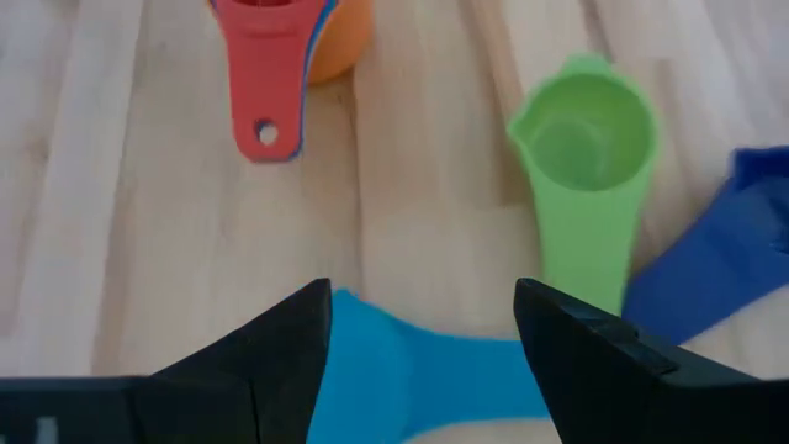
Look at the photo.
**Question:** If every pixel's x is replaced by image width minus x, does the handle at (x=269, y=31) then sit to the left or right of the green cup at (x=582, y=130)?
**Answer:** right

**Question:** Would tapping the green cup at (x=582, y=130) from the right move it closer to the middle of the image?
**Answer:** yes

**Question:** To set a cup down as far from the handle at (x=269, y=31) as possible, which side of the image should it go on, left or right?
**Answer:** right

